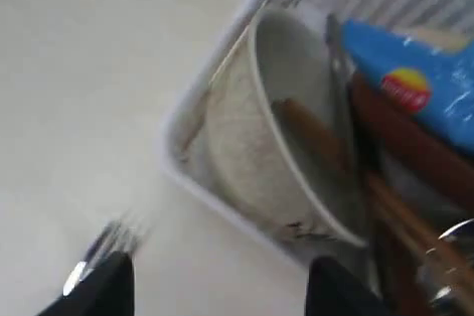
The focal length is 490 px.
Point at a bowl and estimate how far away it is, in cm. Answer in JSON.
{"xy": [279, 185], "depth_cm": 20.8}
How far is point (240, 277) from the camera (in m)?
0.303
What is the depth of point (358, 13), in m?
0.280
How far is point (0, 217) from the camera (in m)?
0.294
